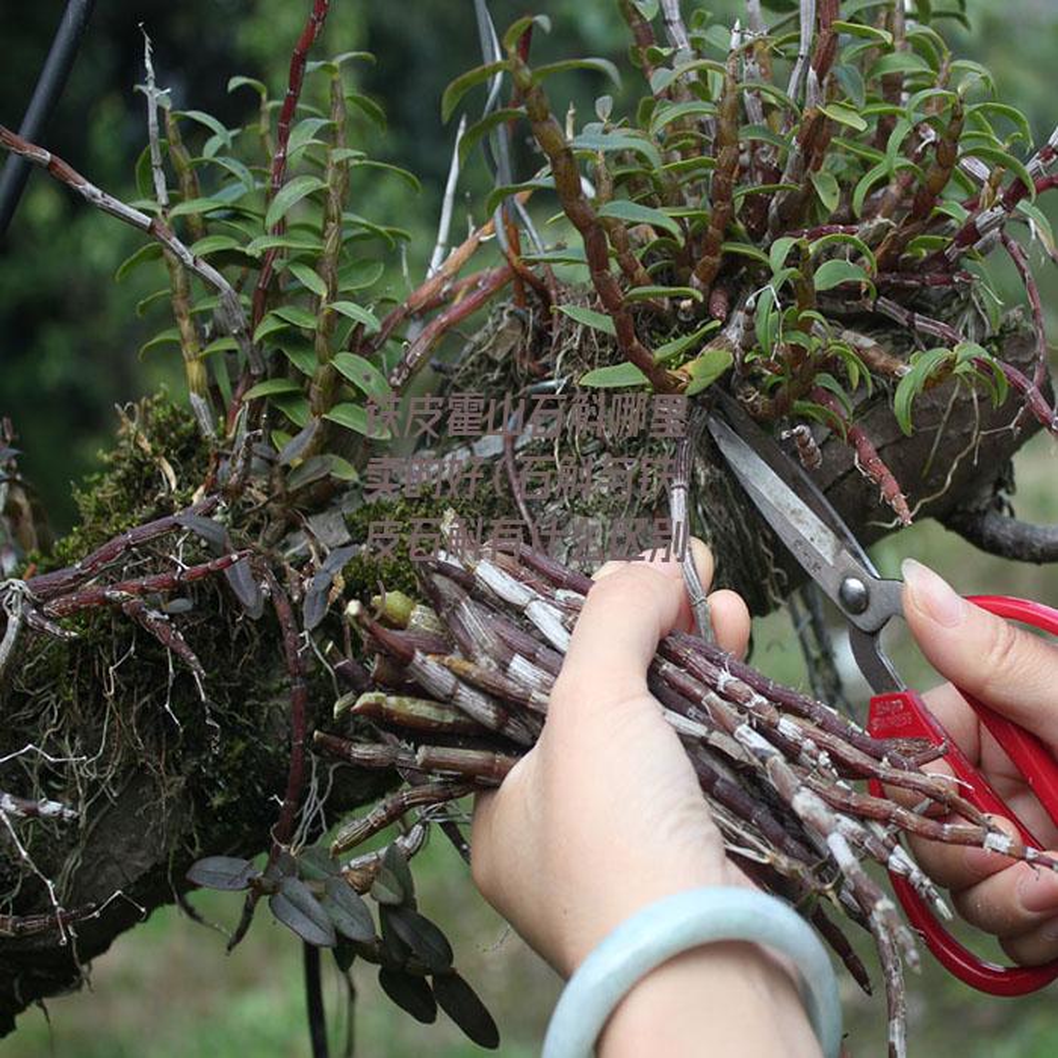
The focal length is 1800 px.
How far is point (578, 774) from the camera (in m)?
0.447
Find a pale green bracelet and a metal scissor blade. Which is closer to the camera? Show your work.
Pale green bracelet: at (679, 937), depth ≈ 41.5 cm
Metal scissor blade: at (810, 537), depth ≈ 52.5 cm
Compare the depths: 41.5 < 52.5
Closer to the camera: pale green bracelet
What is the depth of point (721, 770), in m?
0.472
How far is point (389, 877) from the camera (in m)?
0.518
